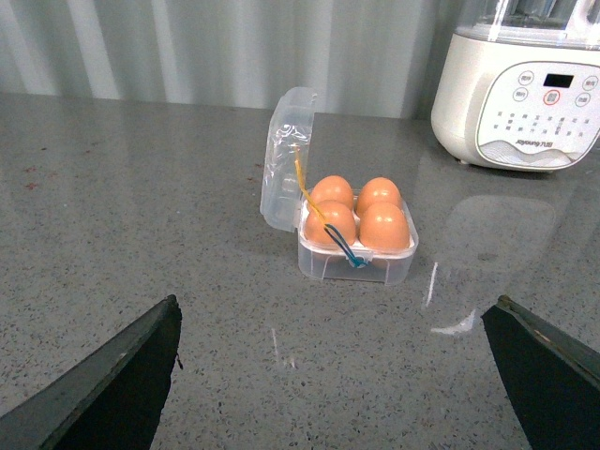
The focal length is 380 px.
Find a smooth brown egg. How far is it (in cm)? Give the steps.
Pixel: (380, 189)
Endpoints: (357, 201), (399, 190)
Size in pixels = sqrt((399 - 357)**2 + (201 - 190)**2) = 43 px
Actual size ~ 3.8 cm
Distance from the camera = focal length * actual size / size in pixels = 380 * 3.8 / 43 = 33.6 cm
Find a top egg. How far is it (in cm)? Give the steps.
Pixel: (332, 187)
Endpoints: (314, 187), (352, 194)
Size in pixels = sqrt((352 - 314)**2 + (194 - 187)**2) = 39 px
Actual size ~ 3.4 cm
Distance from the camera = focal length * actual size / size in pixels = 380 * 3.4 / 39 = 33.1 cm
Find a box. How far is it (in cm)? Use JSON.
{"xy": [284, 208], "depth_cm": 30.1}
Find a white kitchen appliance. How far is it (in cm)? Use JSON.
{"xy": [517, 103], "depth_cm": 45.7}
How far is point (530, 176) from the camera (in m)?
0.523
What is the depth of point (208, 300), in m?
0.288
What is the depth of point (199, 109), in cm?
73.5
